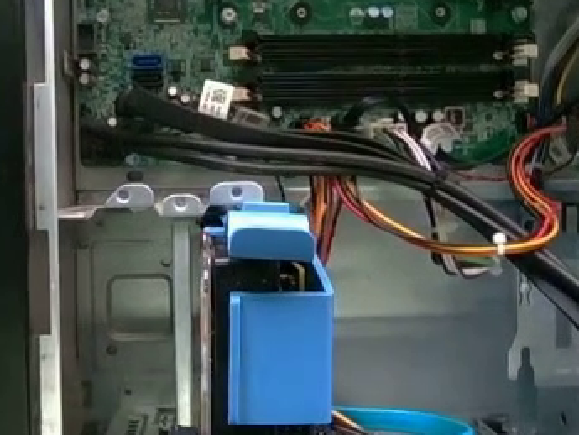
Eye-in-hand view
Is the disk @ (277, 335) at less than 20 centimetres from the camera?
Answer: Yep
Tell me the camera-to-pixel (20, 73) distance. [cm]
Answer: 18.6
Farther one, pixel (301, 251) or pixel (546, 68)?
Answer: pixel (546, 68)
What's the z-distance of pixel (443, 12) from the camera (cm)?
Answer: 36.1
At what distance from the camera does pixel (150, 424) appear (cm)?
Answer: 34.0
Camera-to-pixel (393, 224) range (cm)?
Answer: 29.2
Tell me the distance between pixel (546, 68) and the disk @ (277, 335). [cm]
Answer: 29.5
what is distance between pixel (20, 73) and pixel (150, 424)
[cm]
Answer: 21.3
